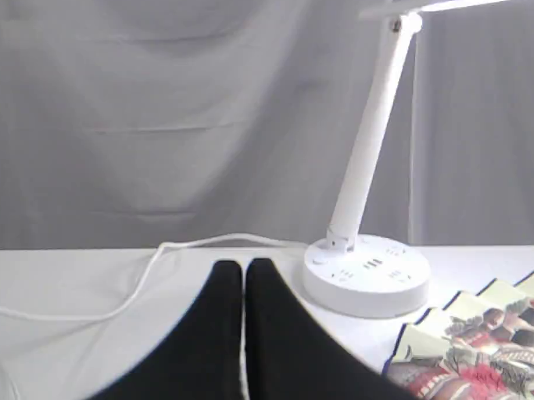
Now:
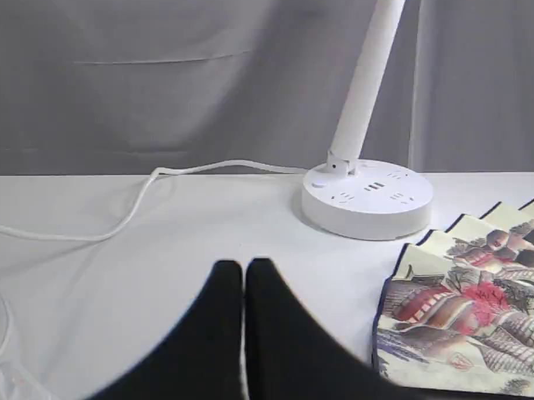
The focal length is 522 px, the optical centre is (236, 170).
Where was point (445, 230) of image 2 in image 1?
[442, 307]
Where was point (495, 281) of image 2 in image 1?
[491, 362]
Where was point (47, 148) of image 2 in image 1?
[53, 213]
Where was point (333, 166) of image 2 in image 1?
[333, 243]
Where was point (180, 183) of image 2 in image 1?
[185, 257]
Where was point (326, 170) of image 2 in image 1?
[326, 247]
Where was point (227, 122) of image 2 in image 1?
[229, 187]
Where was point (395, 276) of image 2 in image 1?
[395, 357]
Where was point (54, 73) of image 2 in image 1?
[62, 141]
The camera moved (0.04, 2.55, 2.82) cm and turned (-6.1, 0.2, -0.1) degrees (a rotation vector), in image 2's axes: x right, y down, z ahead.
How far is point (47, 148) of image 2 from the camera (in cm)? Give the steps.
In image 1: (53, 213)
Lens distortion: small
Without the rotation = (53, 213) rotated by (6.1, -0.2, 0.1) degrees = (51, 157)
Parallax in y = 157 - 148 = 9 px, too small to triangulate
Estimated depth ≈ 152.7 cm
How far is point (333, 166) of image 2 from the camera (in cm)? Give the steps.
In image 1: (333, 243)
Lens distortion: small
Without the rotation = (333, 243) rotated by (6.1, -0.2, 0.1) degrees = (330, 187)
Parallax in y = 187 - 166 = 21 px
Pixels from centre = 187 - 170 = 17 px
Depth = (focal length * move down - pixels from centre * move ahead) / parallax = (522 * 2.55 - 17 * 2.82) / 21 = (1331.1 - 47.94) / 21 = 1283.16 / 21 = 61.1 cm
